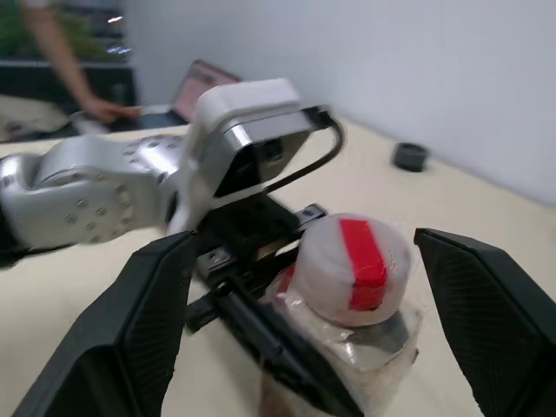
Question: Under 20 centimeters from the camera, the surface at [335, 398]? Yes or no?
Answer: Yes

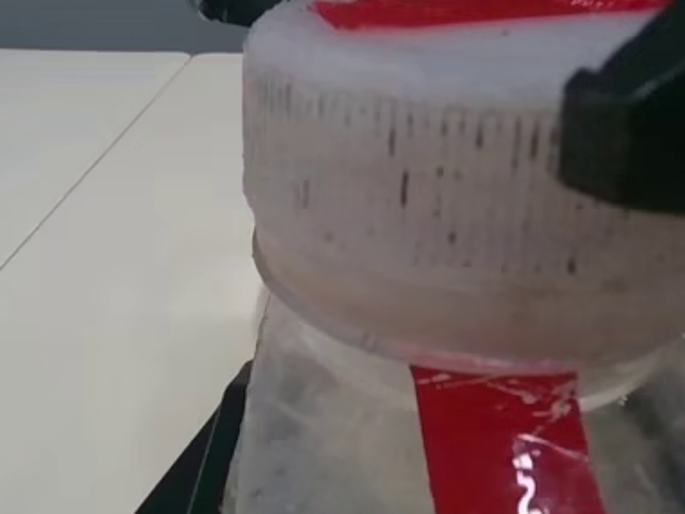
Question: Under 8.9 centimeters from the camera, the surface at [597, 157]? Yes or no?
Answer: Yes

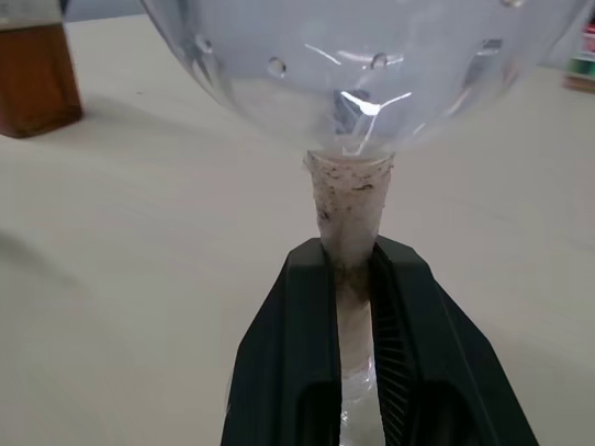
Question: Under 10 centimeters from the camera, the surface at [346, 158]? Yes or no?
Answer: Yes

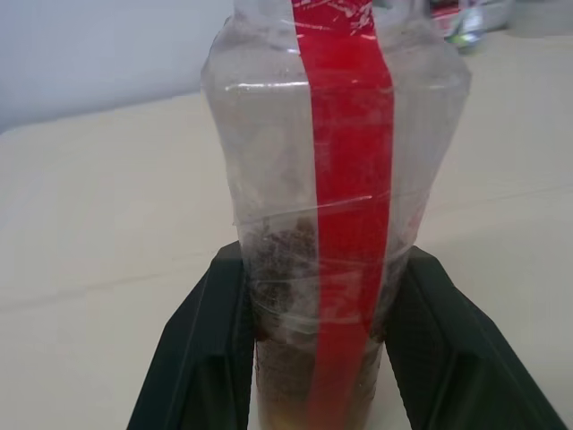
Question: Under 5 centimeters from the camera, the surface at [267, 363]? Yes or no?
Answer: No

